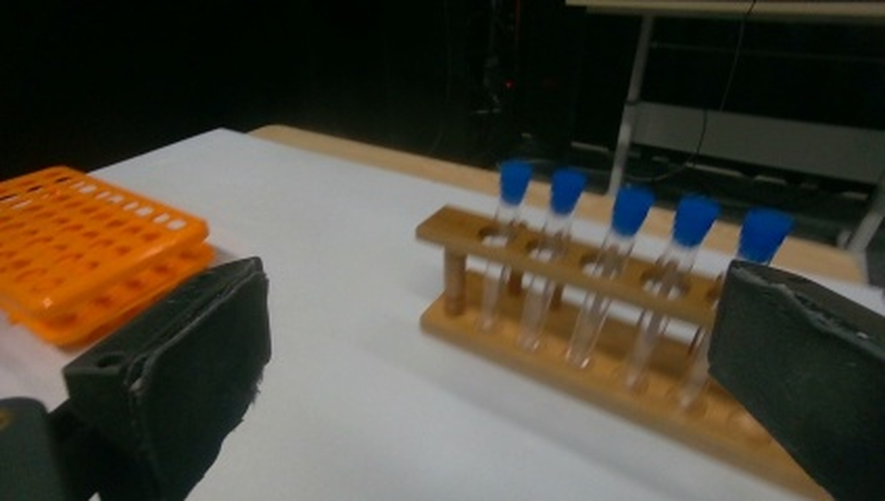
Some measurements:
1. Estimate the real-world distance between the racked blue-capped tube at pixel (x=635, y=201) and the blue cap at pixel (x=698, y=209). Use centimetres. A rough figure will do.
3
2. Depth estimate for the blue cap at pixel (x=698, y=209), please. Use centimetres. A rough figure will do.
20
3. What is the distance between the camera and the racked blue-capped tube at pixel (x=635, y=201), in centimetres? A rough figure will do.
21
